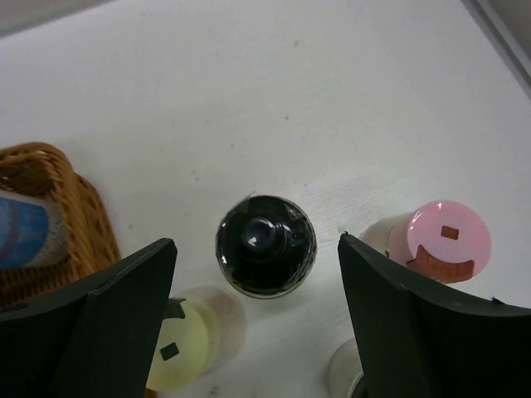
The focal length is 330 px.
(1) From where this photo was taken, how far away is the cream-capped bottle at column 178, row 348 in cm?
Solution: 17.2
(2) How far does the arm still need to advance before the fingertips are even with the dark-capped bottle at column 265, row 245 in cm?
Solution: 1.0
(3) Exercise: find the lateral displacement from the fingertips to the dark-capped bottle at column 265, row 245. [cm]
Solution: 0.4 to the right
(4) Relative to the hand, does the cream-capped bottle at column 178, row 348 fall on the left or right?
Solution: left
